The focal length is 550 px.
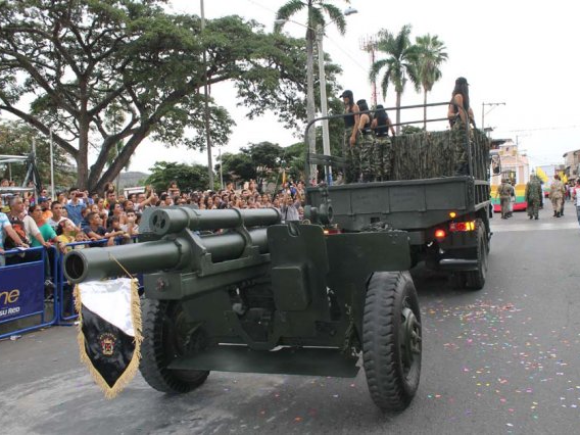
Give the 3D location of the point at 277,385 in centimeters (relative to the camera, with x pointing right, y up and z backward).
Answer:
(-11, -140, -460)

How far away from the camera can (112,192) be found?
12169 millimetres

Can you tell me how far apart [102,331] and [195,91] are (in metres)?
23.6

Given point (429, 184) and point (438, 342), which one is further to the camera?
point (429, 184)

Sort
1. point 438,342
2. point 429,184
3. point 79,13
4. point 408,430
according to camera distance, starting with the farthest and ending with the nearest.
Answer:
point 79,13
point 429,184
point 438,342
point 408,430

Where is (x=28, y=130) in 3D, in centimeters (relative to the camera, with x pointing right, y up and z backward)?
(-1999, 667, -4238)

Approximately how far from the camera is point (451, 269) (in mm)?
7916

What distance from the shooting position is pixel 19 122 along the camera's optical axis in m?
43.5

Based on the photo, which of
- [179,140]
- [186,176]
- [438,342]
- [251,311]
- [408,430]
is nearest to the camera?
[408,430]

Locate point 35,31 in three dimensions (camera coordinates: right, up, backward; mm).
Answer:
(-10394, 7605, -22649)

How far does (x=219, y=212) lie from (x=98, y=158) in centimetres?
2513

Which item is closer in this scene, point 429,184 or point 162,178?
point 429,184

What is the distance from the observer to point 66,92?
2526 cm

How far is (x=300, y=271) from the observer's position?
3.71m

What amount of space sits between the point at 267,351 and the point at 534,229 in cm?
1578

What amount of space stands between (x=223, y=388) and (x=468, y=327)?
2957 millimetres

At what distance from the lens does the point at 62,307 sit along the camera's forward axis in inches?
309

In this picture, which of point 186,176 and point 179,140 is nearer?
point 179,140

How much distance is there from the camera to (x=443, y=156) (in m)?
8.48

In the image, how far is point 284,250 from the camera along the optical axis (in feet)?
12.5

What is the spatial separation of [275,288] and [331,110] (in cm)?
2458

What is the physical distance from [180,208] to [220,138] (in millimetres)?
25408

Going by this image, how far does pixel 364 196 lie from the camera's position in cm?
775
